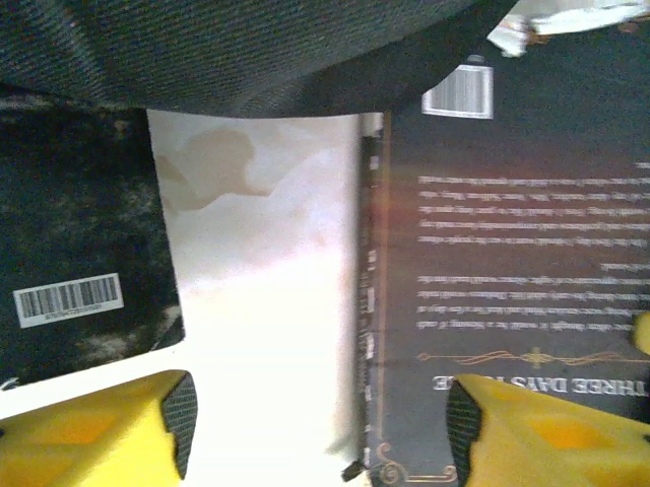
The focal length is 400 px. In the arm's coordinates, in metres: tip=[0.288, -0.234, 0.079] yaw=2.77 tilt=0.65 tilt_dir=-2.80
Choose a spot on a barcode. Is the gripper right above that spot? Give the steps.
Barcode: at (69, 299)
Going straight down, the gripper lands at: (234, 330)
Offset right in the image ≈ -0.053 m
Offset up in the image ≈ 0.019 m
Image right, in the arm's axes = (cos(yaw), sin(yaw)) = (cos(2.77), sin(2.77)) = (-0.932, 0.363)
Image up, in the arm's axes = (-sin(yaw), cos(yaw)) = (-0.363, -0.932)
Move = offset right · image right + offset up · image up = -0.053 · (-0.932, 0.363) + 0.019 · (-0.363, -0.932) = (0.042, -0.037) m
Target = tip + move = (0.288, -0.234) + (0.042, -0.037) = (0.330, -0.271) m
Distance to move = √(0.042² + (-0.037)²) = 0.056 m
Lined up (within 0.02 m)? 0.056 ≥ 0.02, so no
